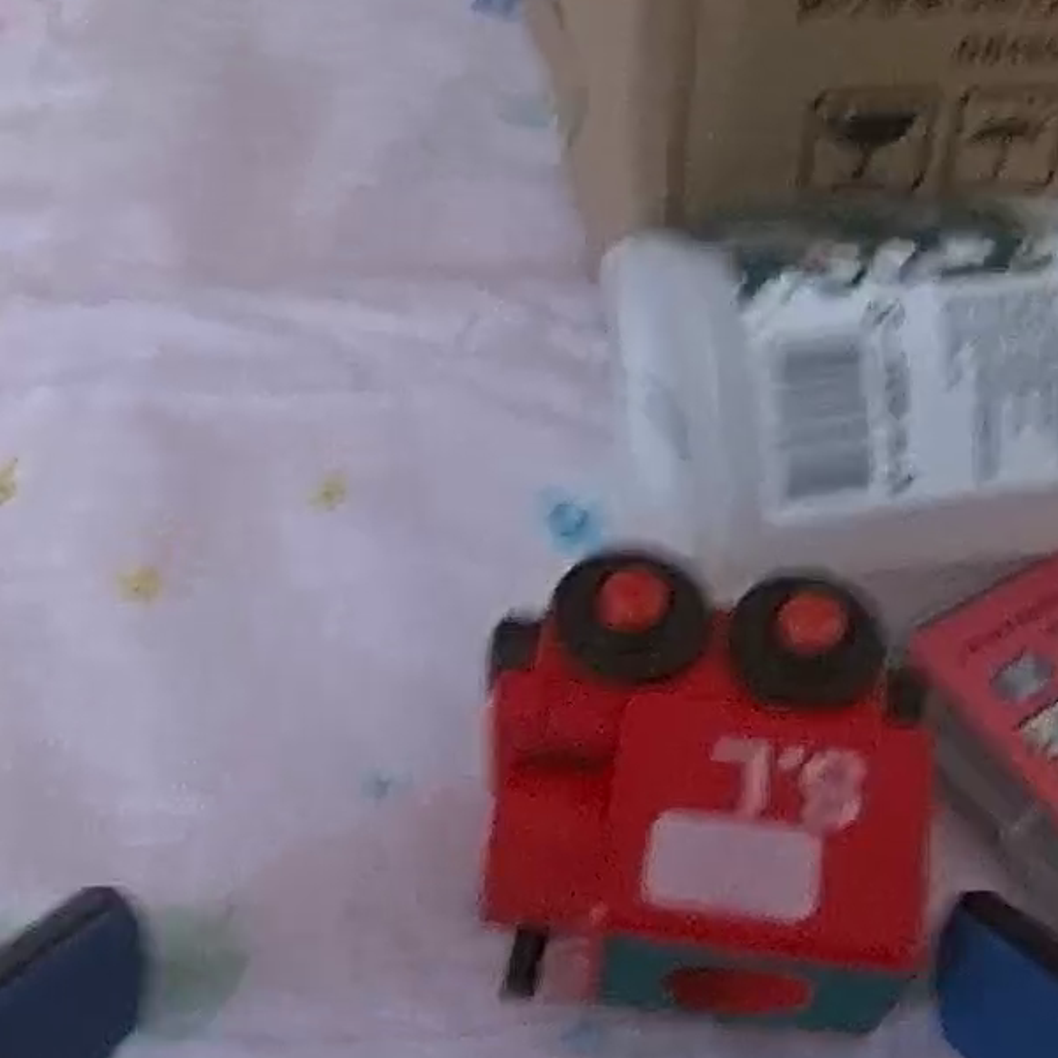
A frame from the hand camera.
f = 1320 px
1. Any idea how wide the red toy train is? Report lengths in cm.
around 4.8 cm
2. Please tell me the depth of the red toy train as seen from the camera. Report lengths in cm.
around 13.8 cm
